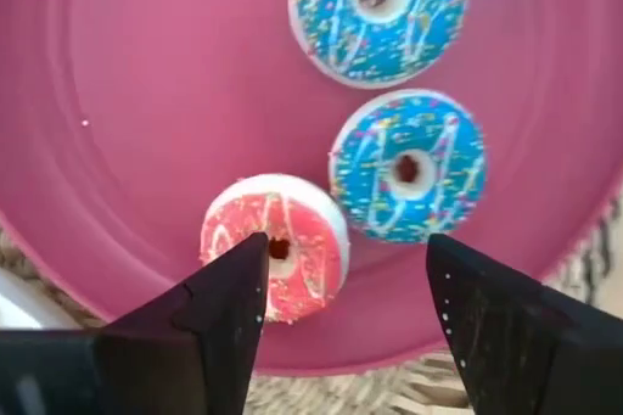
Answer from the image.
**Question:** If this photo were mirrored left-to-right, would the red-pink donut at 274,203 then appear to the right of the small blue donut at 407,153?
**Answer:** yes

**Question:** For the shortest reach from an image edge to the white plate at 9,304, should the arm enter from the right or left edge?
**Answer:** left

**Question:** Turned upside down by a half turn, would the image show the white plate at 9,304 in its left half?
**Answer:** no

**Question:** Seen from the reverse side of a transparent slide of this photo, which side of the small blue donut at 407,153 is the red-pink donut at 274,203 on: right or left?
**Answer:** right

